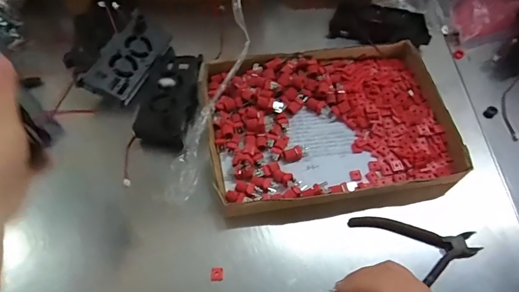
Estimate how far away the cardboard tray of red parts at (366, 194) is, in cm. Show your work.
Edge pixels: (208, 147), (456, 125)
True size ≈ 32.6 cm
Apparent size = √((456 − 208)² + (147 − 125)²) = 249 px
Focal length ≈ 380 px
Distance from the camera = focal length × true size ÷ apparent size = 380 × 32.6 ÷ 249 = 49.8 cm
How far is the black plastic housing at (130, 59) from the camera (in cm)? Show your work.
Edge pixels: (143, 15), (88, 90)
True size ≈ 13.0 cm
Apparent size = √((143 − 88)² + (90 − 15)²) = 93 px
Distance from the camera = focal length × true size ÷ apparent size = 380 × 13.0 ÷ 93 = 53.1 cm
